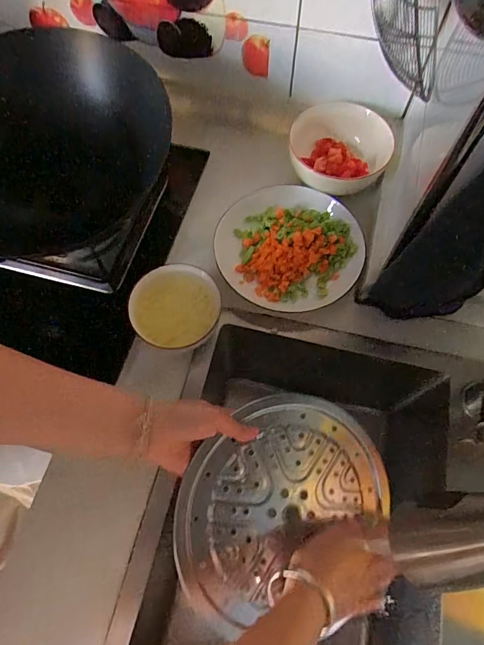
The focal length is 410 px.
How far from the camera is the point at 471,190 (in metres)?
0.367

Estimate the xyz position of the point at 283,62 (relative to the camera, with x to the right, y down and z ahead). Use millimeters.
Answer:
(66, -419, 654)

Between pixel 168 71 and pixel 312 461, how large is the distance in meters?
0.683

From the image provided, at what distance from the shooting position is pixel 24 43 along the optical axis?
22.96 inches

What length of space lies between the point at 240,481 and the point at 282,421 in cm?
7.5

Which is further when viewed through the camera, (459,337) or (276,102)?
(276,102)

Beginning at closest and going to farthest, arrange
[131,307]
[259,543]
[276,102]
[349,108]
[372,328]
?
[259,543] → [131,307] → [372,328] → [349,108] → [276,102]

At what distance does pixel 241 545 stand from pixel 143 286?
0.308 meters

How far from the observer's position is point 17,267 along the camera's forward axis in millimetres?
568

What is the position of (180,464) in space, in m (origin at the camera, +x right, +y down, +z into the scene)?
(-0.060, 0.138, 0.393)

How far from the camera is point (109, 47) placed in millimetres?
577

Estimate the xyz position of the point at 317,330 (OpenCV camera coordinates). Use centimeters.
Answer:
(10.2, 1.0, 54.7)

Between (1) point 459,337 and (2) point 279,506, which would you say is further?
(1) point 459,337

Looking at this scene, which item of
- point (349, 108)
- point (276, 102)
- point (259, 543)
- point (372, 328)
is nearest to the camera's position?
point (259, 543)

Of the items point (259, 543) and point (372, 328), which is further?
point (372, 328)

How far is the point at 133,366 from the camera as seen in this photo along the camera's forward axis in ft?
1.716

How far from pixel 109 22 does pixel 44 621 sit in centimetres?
81.1

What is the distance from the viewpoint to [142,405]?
0.362 metres

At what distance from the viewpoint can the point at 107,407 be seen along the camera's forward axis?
0.354 m

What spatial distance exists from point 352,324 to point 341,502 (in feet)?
0.733

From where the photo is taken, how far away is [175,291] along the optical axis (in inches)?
19.97

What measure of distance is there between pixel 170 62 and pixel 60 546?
744 mm

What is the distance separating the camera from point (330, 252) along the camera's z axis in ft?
1.894
